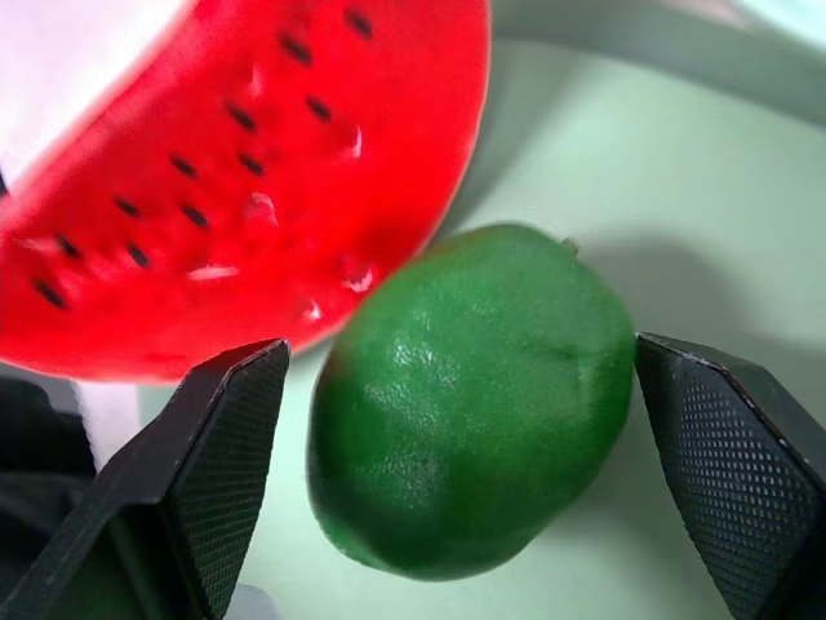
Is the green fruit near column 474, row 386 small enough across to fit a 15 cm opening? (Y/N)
Y
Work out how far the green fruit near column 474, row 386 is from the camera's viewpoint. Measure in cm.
8.0 cm
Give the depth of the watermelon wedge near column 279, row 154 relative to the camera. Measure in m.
0.110 m
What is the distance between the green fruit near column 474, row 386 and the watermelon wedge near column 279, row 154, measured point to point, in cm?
6.7 cm
